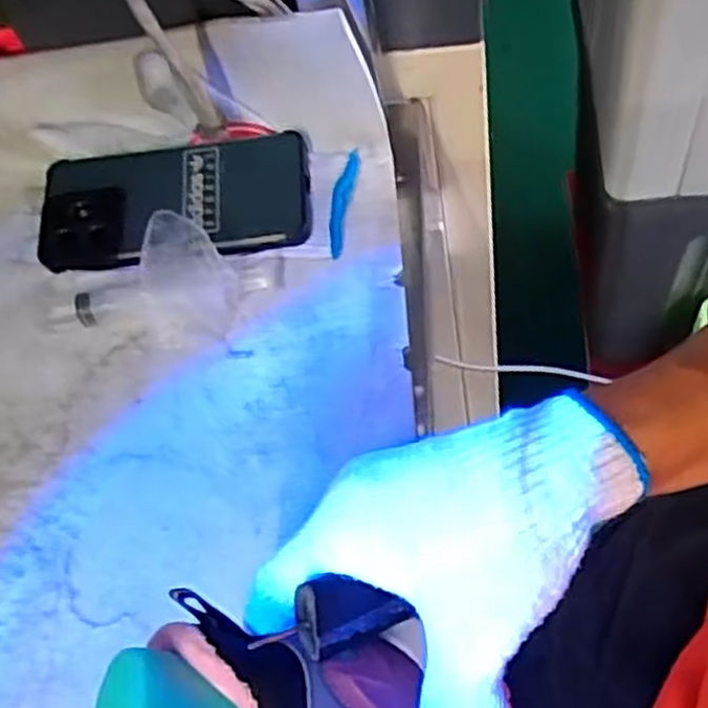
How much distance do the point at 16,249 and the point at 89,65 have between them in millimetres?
126

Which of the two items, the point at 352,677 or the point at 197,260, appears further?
the point at 197,260

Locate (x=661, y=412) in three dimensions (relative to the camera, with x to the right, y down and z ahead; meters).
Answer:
(0.120, 0.023, 0.296)

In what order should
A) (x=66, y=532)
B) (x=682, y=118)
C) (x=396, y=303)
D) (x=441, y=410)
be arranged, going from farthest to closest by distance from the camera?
(x=441, y=410)
(x=682, y=118)
(x=396, y=303)
(x=66, y=532)

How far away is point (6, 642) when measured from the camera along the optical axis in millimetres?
405

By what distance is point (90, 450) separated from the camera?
45.4cm

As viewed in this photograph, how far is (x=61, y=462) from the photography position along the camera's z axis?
45.4 centimetres

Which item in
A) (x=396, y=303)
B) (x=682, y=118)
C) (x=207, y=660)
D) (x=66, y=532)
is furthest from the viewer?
(x=682, y=118)

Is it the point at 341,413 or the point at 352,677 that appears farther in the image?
the point at 341,413

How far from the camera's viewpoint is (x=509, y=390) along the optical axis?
848 mm

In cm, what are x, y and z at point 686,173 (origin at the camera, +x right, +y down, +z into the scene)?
(32.4, -17.7, 74.3)

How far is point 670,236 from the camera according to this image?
83.4cm

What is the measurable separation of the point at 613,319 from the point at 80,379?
2.304 ft

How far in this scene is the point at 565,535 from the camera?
273 millimetres

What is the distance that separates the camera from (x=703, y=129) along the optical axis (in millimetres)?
694

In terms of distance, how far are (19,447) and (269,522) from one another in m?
0.152

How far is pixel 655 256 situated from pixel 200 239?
0.589 metres

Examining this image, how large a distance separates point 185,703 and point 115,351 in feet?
0.888

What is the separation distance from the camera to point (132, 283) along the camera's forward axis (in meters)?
0.492

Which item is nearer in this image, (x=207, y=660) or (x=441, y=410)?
(x=207, y=660)

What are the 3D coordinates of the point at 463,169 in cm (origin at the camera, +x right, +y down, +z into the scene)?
(8.8, -14.7, 62.9)

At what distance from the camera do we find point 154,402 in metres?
0.463

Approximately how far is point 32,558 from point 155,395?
0.341 ft
